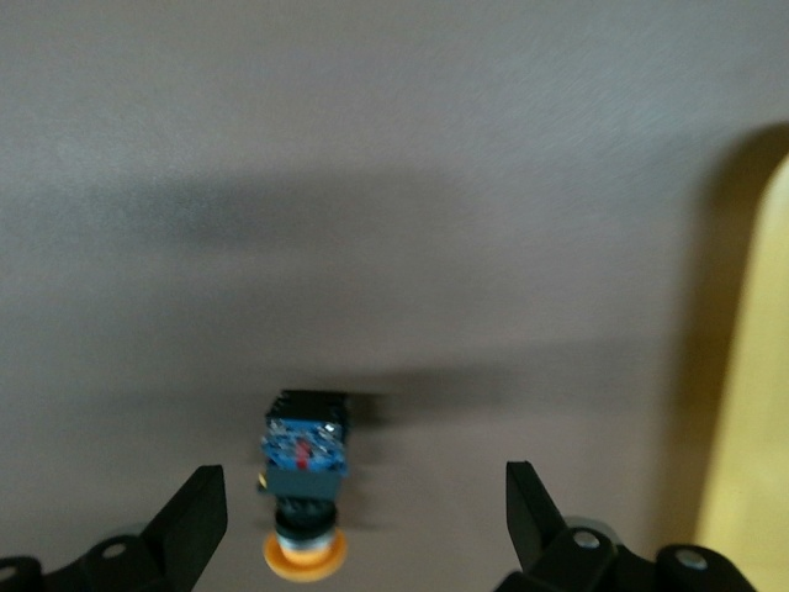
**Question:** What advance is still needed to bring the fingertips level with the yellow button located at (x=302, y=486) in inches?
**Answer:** 1.6in more.

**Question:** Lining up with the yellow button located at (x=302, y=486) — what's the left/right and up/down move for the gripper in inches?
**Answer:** You'd go 1.2in left and 1.1in down.

